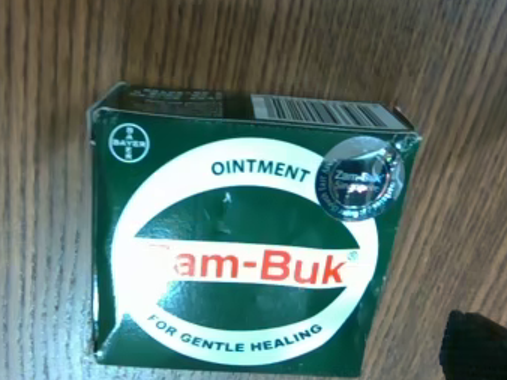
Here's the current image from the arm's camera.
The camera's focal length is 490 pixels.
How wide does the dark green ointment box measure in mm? 63 millimeters
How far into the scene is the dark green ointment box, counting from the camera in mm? 97 millimeters
